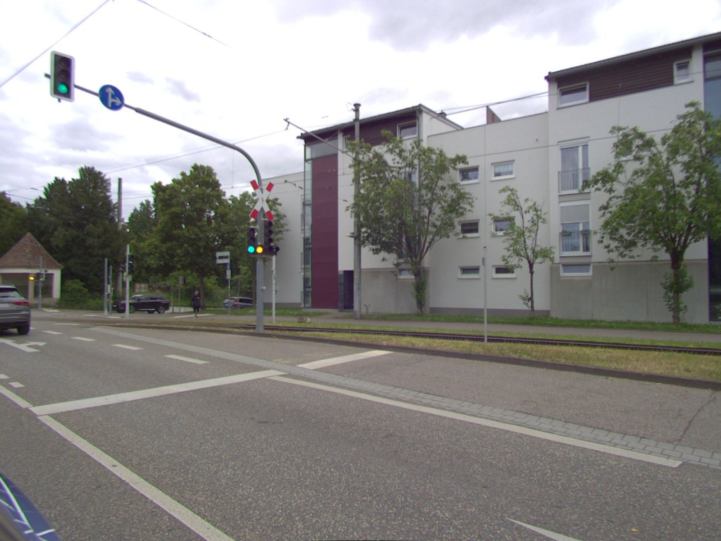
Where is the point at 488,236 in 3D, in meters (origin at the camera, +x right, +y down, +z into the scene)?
(6.46, -1.63, 22.50)

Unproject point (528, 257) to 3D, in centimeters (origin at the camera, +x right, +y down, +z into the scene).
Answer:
(713, -55, 1891)

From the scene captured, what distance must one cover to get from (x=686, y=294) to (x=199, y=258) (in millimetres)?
29024

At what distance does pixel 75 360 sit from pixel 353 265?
18.0 m

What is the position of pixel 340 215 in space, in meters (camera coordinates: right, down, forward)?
(-1.18, -3.22, 26.99)

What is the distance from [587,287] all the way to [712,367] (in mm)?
13143

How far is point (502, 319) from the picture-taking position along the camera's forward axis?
781 inches

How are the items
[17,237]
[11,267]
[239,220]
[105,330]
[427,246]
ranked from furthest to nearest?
1. [17,237]
2. [11,267]
3. [239,220]
4. [427,246]
5. [105,330]

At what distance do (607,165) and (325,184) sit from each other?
50.8 ft

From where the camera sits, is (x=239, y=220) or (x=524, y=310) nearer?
(x=524, y=310)

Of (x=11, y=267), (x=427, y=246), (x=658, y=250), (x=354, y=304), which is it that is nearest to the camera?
(x=658, y=250)

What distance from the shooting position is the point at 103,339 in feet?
45.7

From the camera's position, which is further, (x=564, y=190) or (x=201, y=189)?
(x=201, y=189)

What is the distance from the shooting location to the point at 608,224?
62.8 feet

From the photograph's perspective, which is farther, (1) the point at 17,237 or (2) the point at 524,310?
(1) the point at 17,237

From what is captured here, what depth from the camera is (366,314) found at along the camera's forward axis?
25.3 m

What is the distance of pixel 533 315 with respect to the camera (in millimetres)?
21189

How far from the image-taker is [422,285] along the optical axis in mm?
22256

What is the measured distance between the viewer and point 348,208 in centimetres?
2675

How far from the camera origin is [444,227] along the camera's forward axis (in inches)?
818

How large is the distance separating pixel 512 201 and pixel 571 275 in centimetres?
447

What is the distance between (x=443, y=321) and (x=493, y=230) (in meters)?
4.56

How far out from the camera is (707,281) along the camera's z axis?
56.2 ft
